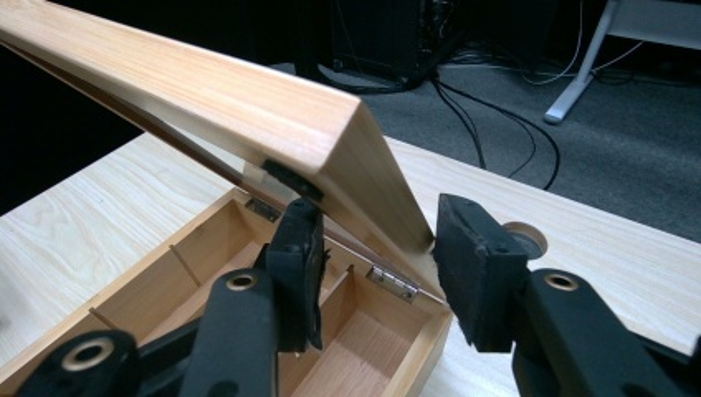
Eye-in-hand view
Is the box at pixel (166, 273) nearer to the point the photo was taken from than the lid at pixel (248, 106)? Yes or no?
no
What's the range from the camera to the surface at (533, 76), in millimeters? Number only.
1797
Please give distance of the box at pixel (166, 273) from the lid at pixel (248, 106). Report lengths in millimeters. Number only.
297
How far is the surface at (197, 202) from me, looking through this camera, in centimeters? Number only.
44.5
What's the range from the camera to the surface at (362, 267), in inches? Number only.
10.6
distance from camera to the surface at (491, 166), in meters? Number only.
1.380
